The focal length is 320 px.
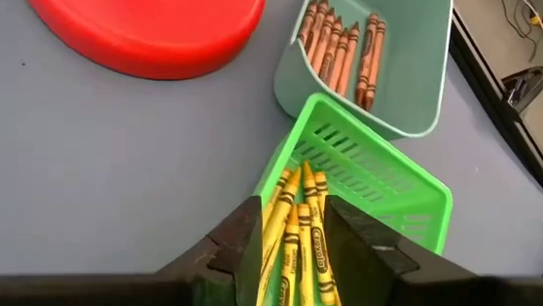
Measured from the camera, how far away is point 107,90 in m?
0.180

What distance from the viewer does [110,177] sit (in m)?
0.169

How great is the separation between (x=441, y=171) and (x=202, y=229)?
211mm

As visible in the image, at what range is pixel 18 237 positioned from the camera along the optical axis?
0.479 feet

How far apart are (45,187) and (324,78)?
187 millimetres

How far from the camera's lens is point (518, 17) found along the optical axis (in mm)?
2541

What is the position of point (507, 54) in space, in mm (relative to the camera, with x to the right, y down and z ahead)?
(1727, -723, 2352)

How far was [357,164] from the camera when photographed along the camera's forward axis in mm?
202

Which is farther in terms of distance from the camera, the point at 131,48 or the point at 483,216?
the point at 483,216

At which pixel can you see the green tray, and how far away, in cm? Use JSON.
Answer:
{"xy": [383, 179], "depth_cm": 20.5}

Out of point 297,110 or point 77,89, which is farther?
point 297,110

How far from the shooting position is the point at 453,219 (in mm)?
268

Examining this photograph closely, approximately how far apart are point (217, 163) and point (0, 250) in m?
0.113

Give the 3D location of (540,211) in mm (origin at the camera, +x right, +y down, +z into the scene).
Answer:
(269, 59, 318)

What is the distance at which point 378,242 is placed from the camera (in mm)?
70

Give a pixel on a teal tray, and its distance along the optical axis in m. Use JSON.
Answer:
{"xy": [383, 54], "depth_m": 0.275}

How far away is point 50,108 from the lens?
165 millimetres

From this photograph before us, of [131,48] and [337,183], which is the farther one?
[337,183]

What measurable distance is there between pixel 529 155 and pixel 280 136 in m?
0.276
